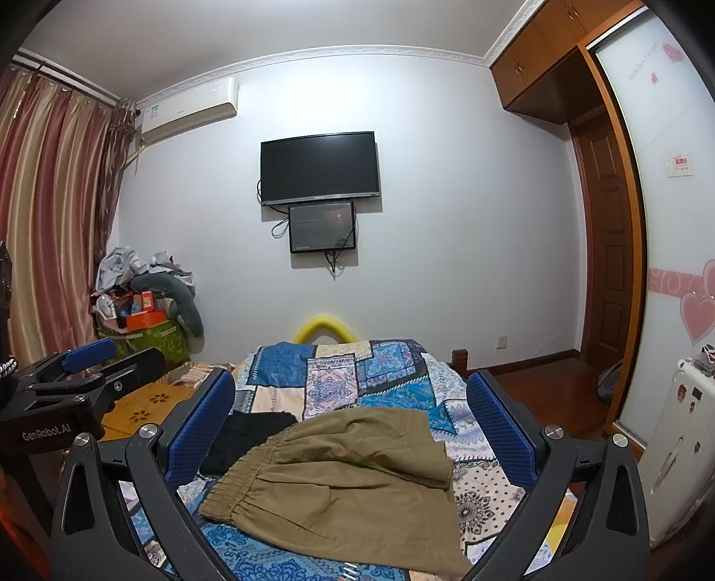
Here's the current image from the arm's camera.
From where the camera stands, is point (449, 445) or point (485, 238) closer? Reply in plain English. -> Depth-wise, of point (449, 445) and point (485, 238), the nearer is point (449, 445).
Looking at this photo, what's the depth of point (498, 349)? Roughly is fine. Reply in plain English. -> The image puts point (498, 349) at a depth of 1.8 meters.
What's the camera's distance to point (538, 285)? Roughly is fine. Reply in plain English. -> The distance between the camera and point (538, 285) comes out to 1.7 meters.
